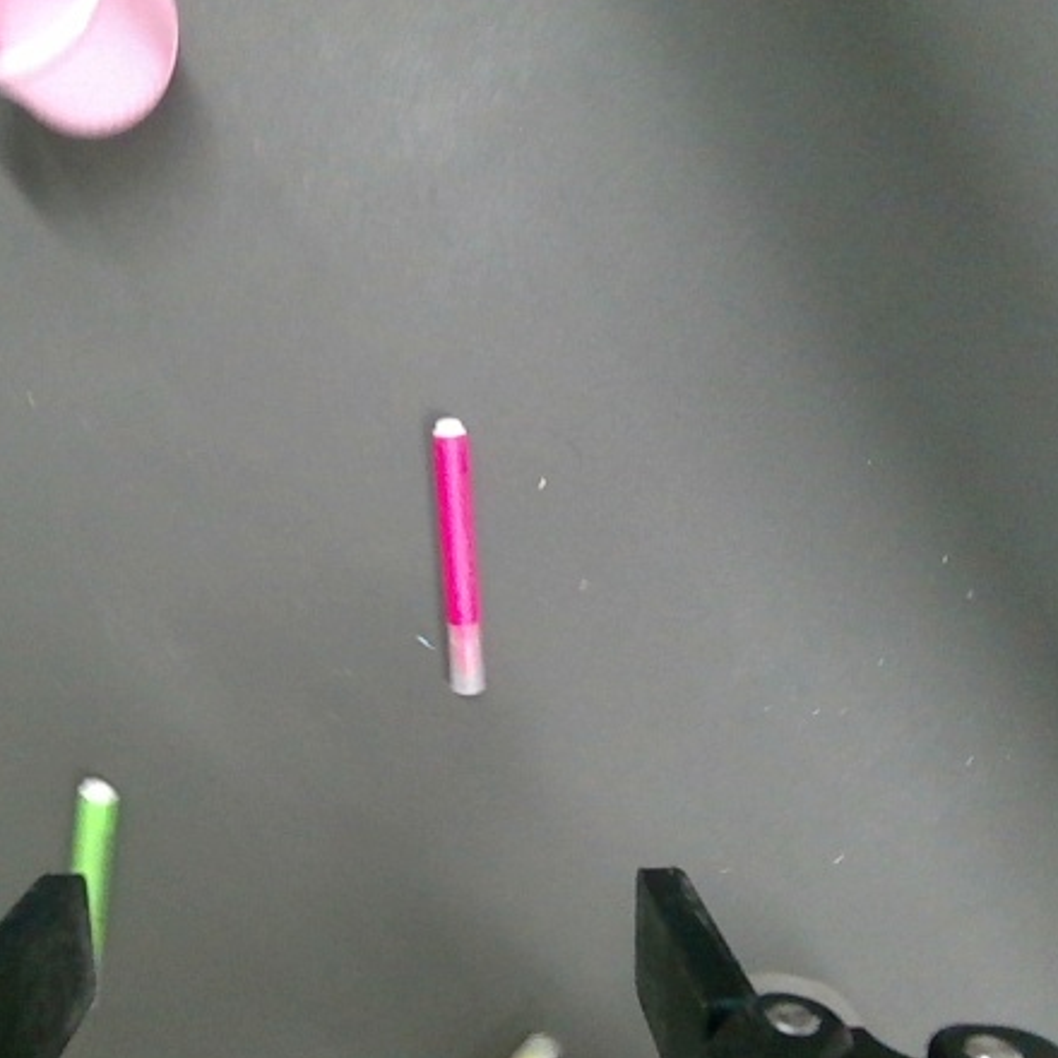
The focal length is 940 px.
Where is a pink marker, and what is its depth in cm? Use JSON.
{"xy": [453, 448], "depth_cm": 43.3}
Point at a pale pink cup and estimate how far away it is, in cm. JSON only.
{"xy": [85, 58], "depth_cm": 33.8}
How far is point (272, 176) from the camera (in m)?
0.417
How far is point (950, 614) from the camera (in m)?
0.456
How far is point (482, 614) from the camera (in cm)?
46.1
